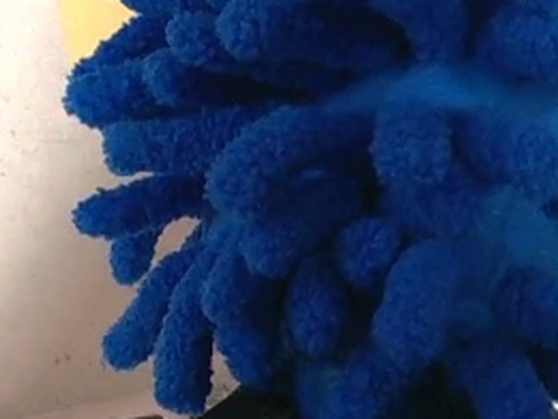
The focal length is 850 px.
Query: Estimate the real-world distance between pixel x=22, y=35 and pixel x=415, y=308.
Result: 12 in
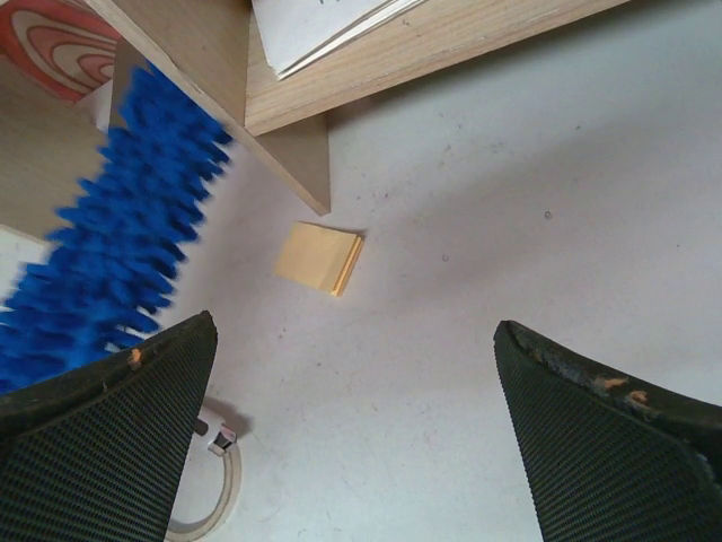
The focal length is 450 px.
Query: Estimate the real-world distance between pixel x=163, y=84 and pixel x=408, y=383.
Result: 10 in
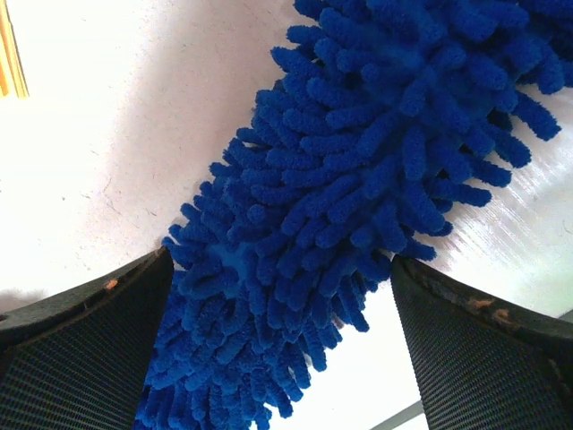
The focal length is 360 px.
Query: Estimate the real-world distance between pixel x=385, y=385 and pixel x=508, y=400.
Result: 5 in
